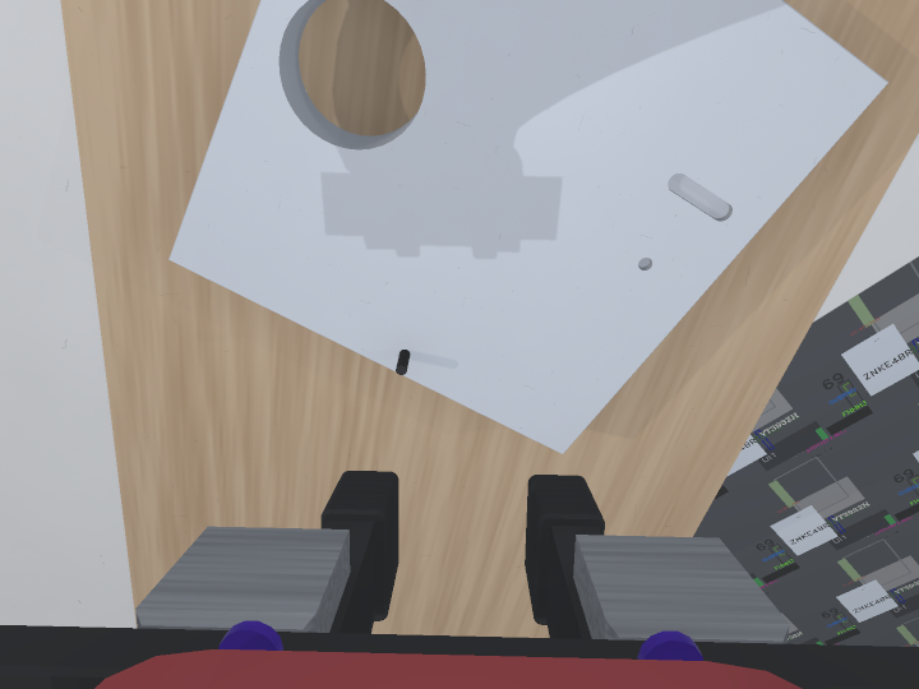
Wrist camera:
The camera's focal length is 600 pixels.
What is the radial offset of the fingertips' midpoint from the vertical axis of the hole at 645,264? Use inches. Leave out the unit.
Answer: 3.0
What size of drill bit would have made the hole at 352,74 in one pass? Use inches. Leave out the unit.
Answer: 2.2
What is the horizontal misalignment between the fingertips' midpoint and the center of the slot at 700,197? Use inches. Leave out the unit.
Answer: 3.6
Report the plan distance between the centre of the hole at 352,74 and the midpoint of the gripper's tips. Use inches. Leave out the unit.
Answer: 2.7
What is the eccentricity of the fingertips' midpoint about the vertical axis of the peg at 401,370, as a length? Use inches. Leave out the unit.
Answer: 3.0
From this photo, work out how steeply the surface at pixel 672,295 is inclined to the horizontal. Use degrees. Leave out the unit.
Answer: 0
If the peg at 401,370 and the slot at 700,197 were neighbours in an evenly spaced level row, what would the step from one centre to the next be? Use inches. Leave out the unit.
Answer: 5.7
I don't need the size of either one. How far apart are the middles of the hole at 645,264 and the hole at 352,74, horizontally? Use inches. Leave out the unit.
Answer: 5.5
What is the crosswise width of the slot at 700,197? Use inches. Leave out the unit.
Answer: 0.3
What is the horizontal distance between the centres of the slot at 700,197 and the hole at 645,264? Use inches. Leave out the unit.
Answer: 1.3
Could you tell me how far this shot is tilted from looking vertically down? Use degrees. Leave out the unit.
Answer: 30
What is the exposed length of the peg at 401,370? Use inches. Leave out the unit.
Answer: 0.6
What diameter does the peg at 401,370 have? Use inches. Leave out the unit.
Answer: 0.2
